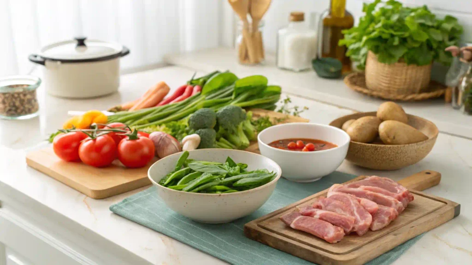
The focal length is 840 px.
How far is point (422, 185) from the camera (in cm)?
138.0
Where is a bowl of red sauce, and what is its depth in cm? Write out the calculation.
Pixel: (304, 149)
Endpoints: (259, 146), (347, 152)
Span in the image = √((347 - 259)² + (152 - 146)²) = 88 px
Real span ≈ 14.9 cm
Depth = focal length × real span / span in the image = 840 × 14.9 / 88 = 142.2 cm
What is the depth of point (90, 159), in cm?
142.3
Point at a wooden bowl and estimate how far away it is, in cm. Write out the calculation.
Pixel: (390, 152)
Endpoints: (349, 148), (435, 141)
Span in the image = √((435 - 349)² + (148 - 141)²) = 86 px
Real span ≈ 14.7 cm
Depth = focal length × real span / span in the image = 840 × 14.7 / 86 = 143.6 cm
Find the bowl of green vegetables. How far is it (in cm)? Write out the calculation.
Pixel: (215, 183)
Endpoints: (153, 183), (276, 182)
Span in the image = √((276 - 153)² + (183 - 182)²) = 123 px
Real span ≈ 18.2 cm
Depth = focal length × real span / span in the image = 840 × 18.2 / 123 = 124.3 cm
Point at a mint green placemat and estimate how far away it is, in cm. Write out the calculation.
Pixel: (233, 233)
Endpoints: (110, 209), (421, 235)
Span in the image = √((421 - 110)² + (235 - 209)²) = 312 px
Real span ≈ 46.5 cm
Depth = focal length × real span / span in the image = 840 × 46.5 / 312 = 125.2 cm
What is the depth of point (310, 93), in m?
1.970
